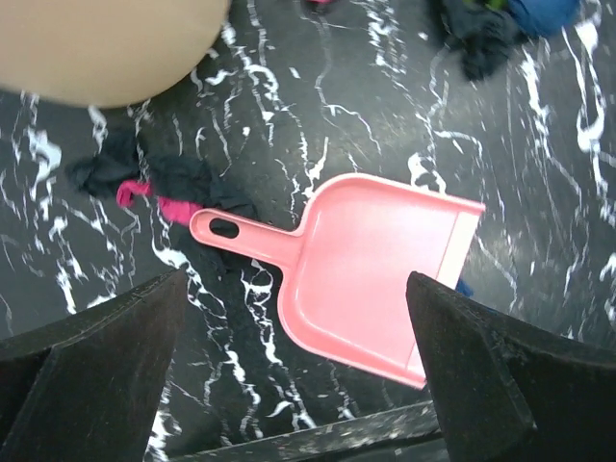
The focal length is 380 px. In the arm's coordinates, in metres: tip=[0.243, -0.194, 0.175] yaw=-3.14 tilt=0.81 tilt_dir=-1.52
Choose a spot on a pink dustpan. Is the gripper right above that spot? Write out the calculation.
Pink dustpan: pixel (369, 230)
Going straight down, the gripper lands at: (308, 244)
Gap right in the picture ≈ 0.048 m
Gap up in the picture ≈ 0.012 m
Picture right, in the arm's axes = (cos(yaw), sin(yaw)) = (cos(-3.14), sin(-3.14)) = (-1.000, -0.002)
Picture up, in the arm's axes = (-sin(yaw), cos(yaw)) = (0.002, -1.000)
Move = gap right × picture right + gap up × picture up = 0.048 × (-1.000, -0.002) + 0.012 × (0.002, -1.000) = (-0.048, -0.012) m
Target = tip + move = (0.243, -0.194) + (-0.048, -0.012) = (0.195, -0.206) m
Length of the move = √((-0.048)² + (-0.012)²) = 0.049 m
Lined up (within 0.02 m)? 0.049 ≥ 0.02, so no
